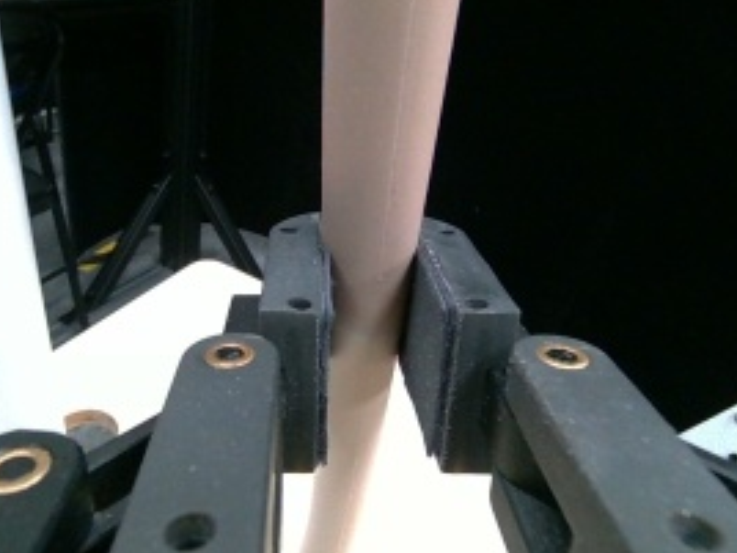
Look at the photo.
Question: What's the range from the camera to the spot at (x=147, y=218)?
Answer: 57.6 inches.

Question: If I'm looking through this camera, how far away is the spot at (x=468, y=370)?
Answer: 3.3 inches.

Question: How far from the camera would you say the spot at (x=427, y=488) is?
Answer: 18.1 inches.

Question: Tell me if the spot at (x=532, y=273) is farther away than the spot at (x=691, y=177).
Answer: Yes.

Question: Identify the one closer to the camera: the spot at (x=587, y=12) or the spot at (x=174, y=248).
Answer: The spot at (x=587, y=12).

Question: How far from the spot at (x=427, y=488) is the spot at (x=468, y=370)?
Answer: 15.9 inches.

